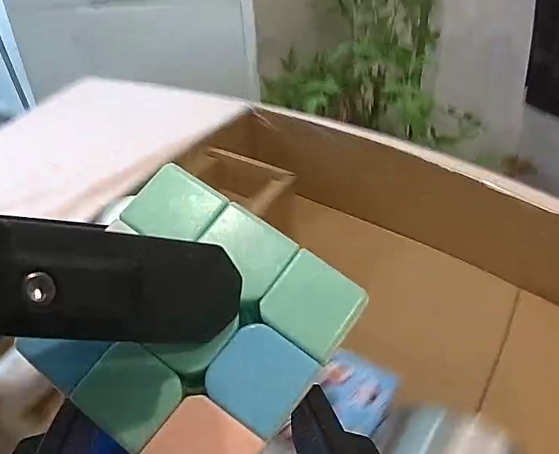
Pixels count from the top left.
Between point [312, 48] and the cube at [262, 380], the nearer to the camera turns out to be the cube at [262, 380].
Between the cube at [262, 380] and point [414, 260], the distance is 30 centimeters.
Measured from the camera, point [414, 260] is 37 centimeters away.
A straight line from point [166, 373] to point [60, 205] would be 42 centimeters long.
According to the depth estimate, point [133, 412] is 9 centimeters from the camera.
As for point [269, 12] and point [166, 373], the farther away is point [269, 12].
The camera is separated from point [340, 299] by 11 centimeters.
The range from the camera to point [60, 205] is 46 centimeters.
